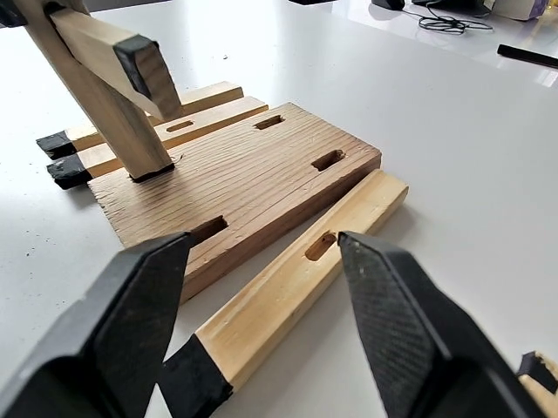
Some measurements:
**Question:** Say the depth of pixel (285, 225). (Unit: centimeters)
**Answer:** 19.0

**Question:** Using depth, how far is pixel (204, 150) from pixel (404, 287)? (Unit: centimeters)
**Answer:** 20.9

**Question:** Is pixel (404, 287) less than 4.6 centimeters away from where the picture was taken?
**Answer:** No.

